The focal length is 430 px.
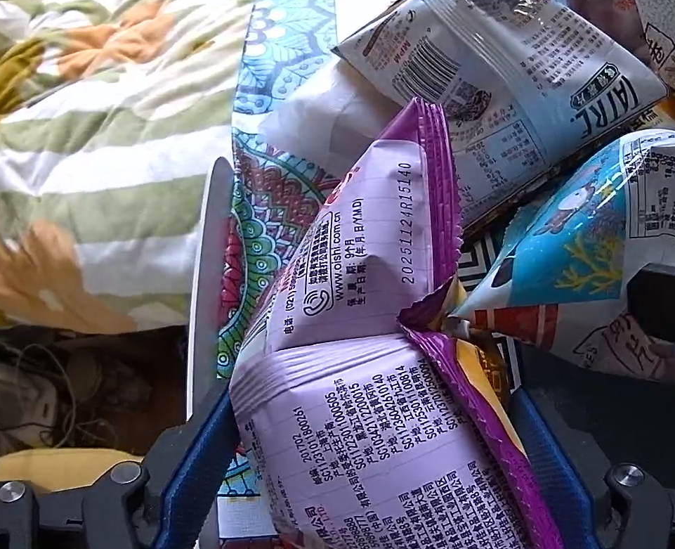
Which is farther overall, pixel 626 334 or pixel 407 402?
pixel 626 334

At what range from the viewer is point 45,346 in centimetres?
82.5

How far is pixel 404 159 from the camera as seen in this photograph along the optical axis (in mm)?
98

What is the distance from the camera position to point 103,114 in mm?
581

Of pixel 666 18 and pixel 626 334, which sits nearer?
pixel 626 334

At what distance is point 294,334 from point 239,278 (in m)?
0.101

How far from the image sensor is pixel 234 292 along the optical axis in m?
0.187

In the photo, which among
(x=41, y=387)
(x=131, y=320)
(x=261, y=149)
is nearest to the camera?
(x=261, y=149)

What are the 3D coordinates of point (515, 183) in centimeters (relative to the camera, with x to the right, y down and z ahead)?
(7.2, -3.8, 16.4)

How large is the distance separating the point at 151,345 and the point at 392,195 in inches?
39.47

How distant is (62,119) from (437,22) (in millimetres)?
660

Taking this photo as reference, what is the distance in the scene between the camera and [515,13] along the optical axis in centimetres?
13.9

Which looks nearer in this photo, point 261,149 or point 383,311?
point 383,311

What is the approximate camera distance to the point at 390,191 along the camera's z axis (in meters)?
0.095

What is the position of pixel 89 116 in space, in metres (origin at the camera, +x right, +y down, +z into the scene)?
(-0.401, -0.249, 0.576)

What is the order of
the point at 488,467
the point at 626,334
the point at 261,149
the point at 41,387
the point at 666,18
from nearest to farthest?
1. the point at 488,467
2. the point at 626,334
3. the point at 666,18
4. the point at 261,149
5. the point at 41,387

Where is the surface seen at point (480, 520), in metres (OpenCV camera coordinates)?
(0.028, 0.050, 0.073)

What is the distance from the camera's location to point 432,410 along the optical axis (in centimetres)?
8.3

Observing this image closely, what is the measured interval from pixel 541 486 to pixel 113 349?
39.87 inches

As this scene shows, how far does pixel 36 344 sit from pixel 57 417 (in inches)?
7.71

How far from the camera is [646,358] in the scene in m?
0.106

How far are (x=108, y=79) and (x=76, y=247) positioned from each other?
310mm

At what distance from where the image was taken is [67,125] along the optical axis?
56.6cm
